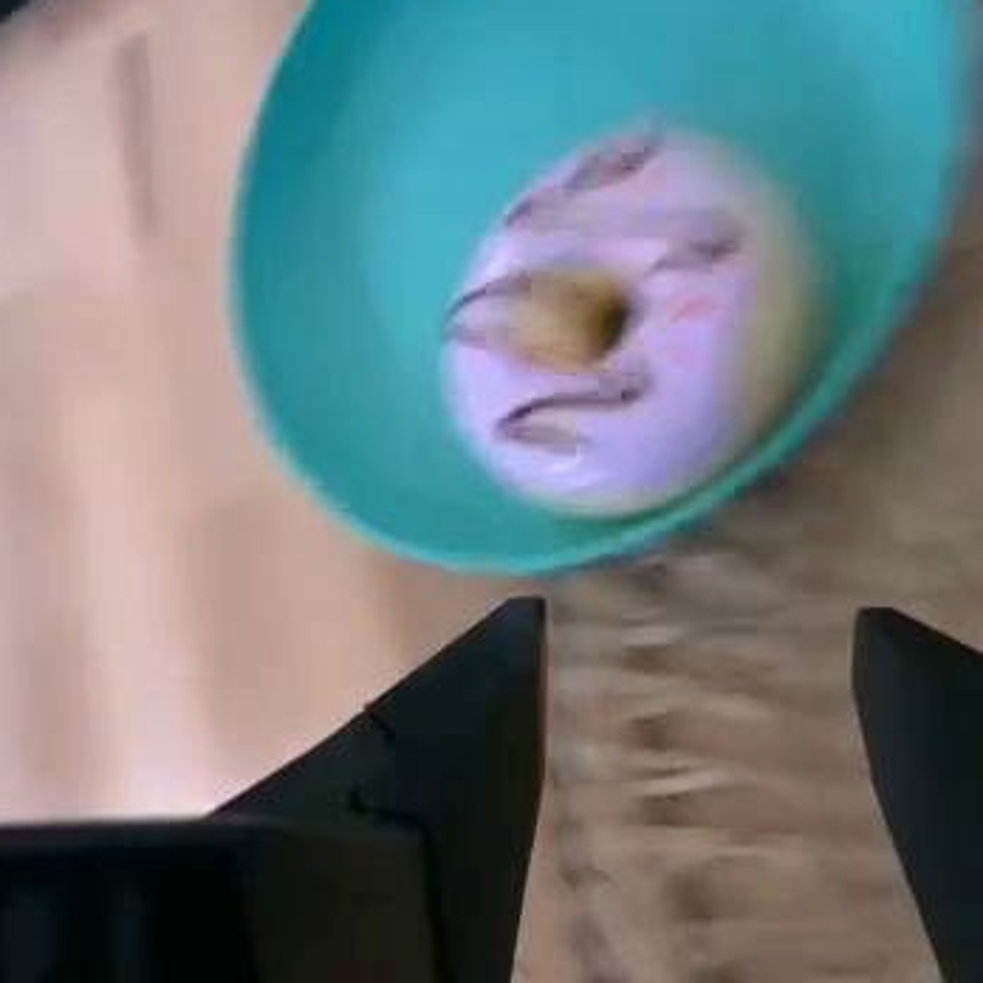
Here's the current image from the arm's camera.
**Are you pointing at the lilac-iced donut at [631, 309] closely enough that the miss is under 40 millimetres?**
yes

**To aim the TCP right at the blue plate at [461, 69], is that up or down in the image? Answer in a sentence.**
In image space, the end effector points at the blue plate at [461, 69] after moving up.

**Where's the blue plate at [461, 69] relative to the claw, left or right? Answer in a sentence.**
Relative to the gripper, the blue plate at [461, 69] is on the left.

